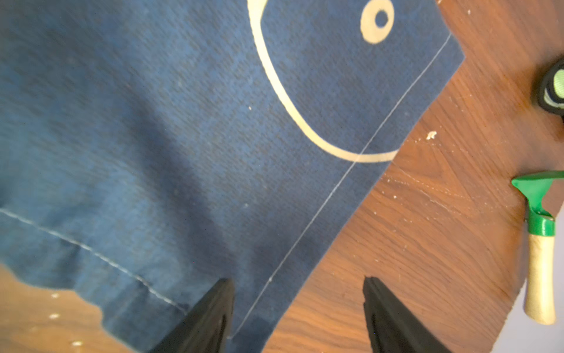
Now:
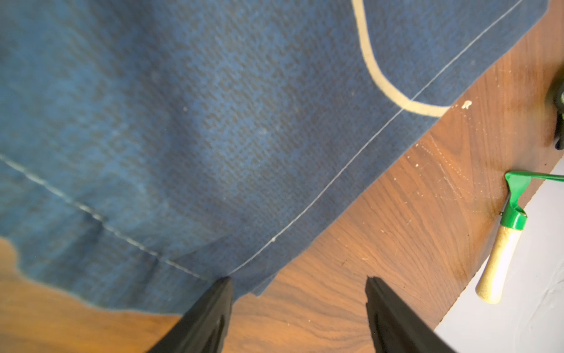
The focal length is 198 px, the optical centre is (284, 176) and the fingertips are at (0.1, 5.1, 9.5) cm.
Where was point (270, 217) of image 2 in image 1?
[265, 263]
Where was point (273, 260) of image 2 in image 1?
[275, 299]
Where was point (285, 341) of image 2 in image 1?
out of view
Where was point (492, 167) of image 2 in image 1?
[490, 178]
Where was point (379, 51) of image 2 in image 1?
[322, 131]
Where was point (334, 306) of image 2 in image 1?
[345, 337]
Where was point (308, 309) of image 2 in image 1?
[319, 342]
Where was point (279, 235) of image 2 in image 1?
[274, 275]
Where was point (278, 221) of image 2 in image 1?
[271, 264]
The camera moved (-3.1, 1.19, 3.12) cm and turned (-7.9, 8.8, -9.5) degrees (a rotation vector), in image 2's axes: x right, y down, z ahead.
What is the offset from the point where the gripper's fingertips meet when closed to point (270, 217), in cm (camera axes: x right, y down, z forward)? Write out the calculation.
In image 1: (265, 263)
Lens distortion: small
Without the rotation = (265, 263) rotated by (7.9, -8.8, 9.5) degrees = (224, 228)
Parallax in x = 224 - 270 = -46 px
Pixels from centre = 224 - 284 = -60 px
Depth = (focal length · move right - pixels from centre · move ahead) / parallax = (198 · (-3.1) - (-60) · 3.12) / (-46) = (-613.8 - (-187.2)) / (-46) = -426.6 / (-46) = 9.3 cm
Right of the camera = (x - centre x) · depth / focal length = (270 - 284) · 9.3 / 198 = -0.7 cm
Down from the camera = (y - centre y) · depth / focal length = (217 - 176) · 9.3 / 198 = 1.9 cm
Offset = (right, down, depth) - fingertips = (-0.7, 1.9, 9.3) - (0.1, 5.1, 9.5) = (-0.8, -3.2, -0.2) cm
Is that point where the fingertips would close? no
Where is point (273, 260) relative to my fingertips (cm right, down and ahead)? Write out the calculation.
In image 1: (275, 299)
Lens distortion: small
Without the rotation = (275, 299) rotated by (7.9, -8.8, 9.5) degrees = (229, 261)
Parallax in x = 229 - 273 = -44 px
Pixels from centre = 229 - 284 = -55 px
Depth = (focal length · move right - pixels from centre · move ahead) / parallax = (198 · (-3.1) - (-55) · 3.12) / (-44) = (-613.8 - (-171.6)) / (-44) = -442.2 / (-44) = 10.0 cm
Right of the camera ≈ -0.5 cm
Down from the camera ≈ 4.0 cm
Offset = (right, down, depth) - fingertips = (-0.5, 4.0, 10.0) - (0.1, 5.1, 9.5) = (-0.6, -1.1, 0.5) cm
Is that point where the fingertips would close? maybe
